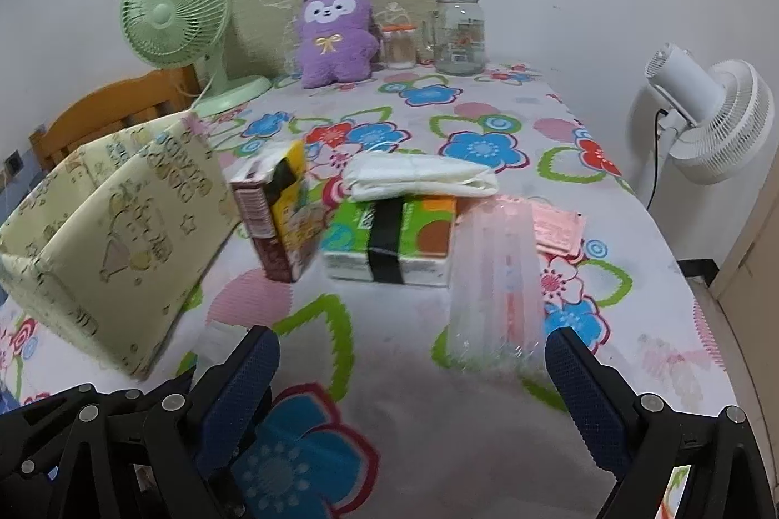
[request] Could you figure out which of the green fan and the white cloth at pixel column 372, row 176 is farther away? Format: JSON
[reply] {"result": "green fan"}
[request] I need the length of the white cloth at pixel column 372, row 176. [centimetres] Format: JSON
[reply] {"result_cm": 8.8}
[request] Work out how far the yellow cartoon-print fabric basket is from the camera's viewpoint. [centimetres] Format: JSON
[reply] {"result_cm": 14.6}
